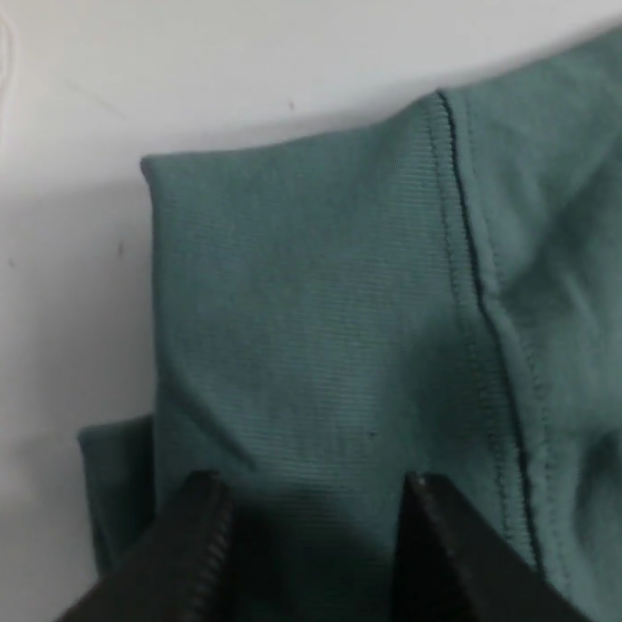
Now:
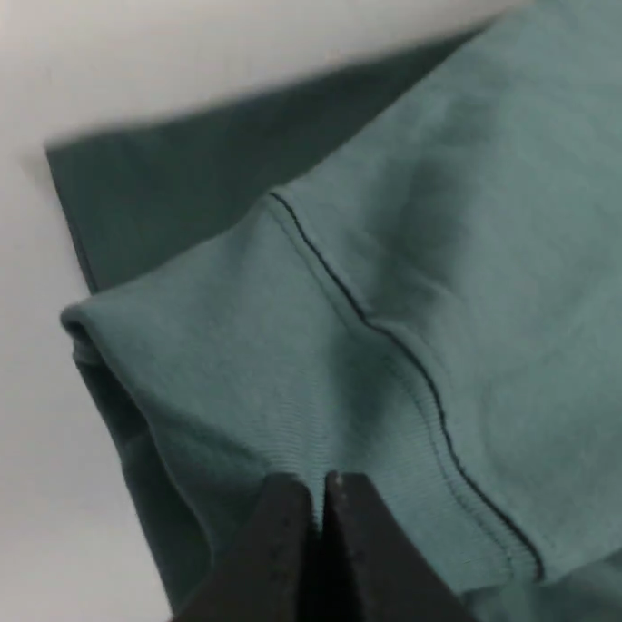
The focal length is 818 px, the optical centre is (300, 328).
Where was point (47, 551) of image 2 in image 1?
out of view
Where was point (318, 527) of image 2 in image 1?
on the gripper
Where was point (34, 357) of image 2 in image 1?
out of view
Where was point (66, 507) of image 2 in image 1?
out of view
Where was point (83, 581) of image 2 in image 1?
out of view
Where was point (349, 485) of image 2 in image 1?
on the gripper
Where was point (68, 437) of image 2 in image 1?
out of view
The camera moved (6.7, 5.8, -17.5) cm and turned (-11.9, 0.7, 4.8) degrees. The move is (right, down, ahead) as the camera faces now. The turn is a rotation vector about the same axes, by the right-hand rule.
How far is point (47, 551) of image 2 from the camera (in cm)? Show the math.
Same point in image 1: out of view, so can't triangulate
Depth ≈ 28.6 cm
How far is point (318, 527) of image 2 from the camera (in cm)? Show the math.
Same point in image 1: it moves with the camera, so can't triangulate
Depth ≈ 10.5 cm
